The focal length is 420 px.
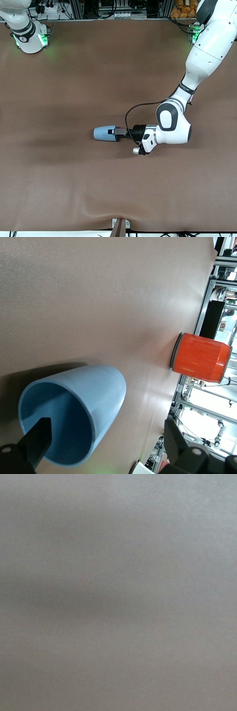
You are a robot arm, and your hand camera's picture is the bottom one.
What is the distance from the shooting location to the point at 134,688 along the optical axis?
1.622ft

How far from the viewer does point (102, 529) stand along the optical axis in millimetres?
458

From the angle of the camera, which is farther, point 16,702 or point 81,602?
point 16,702

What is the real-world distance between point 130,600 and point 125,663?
76 millimetres

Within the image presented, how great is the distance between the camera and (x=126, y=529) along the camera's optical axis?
0.46 metres

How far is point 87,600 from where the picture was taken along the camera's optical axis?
47.7 cm

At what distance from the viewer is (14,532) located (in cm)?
46.7

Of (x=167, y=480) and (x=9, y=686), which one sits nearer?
(x=167, y=480)

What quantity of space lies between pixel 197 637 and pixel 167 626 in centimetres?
3.7

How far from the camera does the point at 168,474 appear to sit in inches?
17.32

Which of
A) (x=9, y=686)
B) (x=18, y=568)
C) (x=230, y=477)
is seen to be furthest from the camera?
(x=9, y=686)

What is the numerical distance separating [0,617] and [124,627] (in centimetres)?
14.3

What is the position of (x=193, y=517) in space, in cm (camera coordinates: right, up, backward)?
(8.1, 7.9, -44.7)

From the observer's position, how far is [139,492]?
44.6 centimetres

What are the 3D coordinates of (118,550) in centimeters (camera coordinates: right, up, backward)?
(0.0, 4.5, -46.1)

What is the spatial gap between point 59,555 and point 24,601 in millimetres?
68

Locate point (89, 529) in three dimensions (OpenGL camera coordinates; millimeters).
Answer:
(-31, 69, -459)

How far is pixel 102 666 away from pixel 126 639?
0.04 metres

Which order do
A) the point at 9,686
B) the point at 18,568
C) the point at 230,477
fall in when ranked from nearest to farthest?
the point at 230,477 → the point at 18,568 → the point at 9,686

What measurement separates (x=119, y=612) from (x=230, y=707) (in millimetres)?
173

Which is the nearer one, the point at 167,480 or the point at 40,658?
the point at 167,480

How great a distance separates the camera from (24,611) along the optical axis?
48.5cm

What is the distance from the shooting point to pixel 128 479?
444 mm
